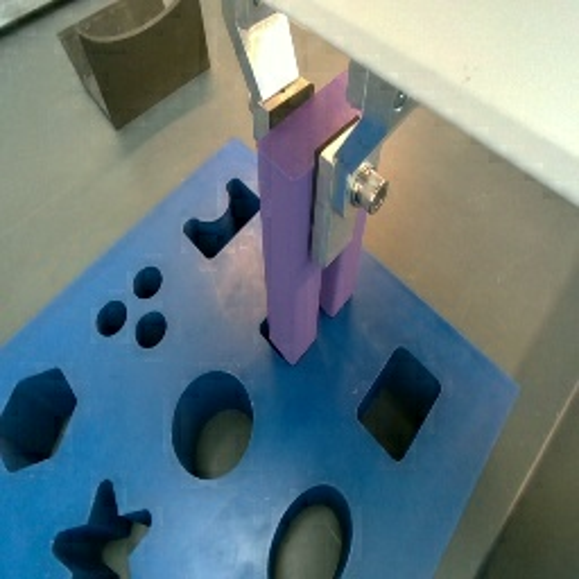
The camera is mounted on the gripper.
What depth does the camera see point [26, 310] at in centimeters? 27.7
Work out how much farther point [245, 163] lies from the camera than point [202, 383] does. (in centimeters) 6.2
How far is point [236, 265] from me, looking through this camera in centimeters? 22.6
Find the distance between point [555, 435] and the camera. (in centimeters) 22.4
